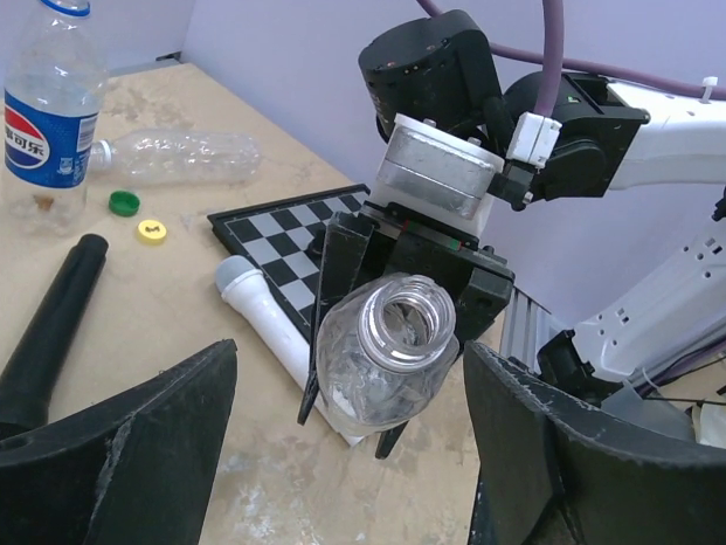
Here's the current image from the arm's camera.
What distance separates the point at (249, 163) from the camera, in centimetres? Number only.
63.2
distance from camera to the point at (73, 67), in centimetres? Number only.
34.6
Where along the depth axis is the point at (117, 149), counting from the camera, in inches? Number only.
19.9
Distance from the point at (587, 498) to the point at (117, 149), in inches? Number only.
22.1
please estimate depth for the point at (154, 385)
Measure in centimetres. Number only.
10.5
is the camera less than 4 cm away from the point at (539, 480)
No.
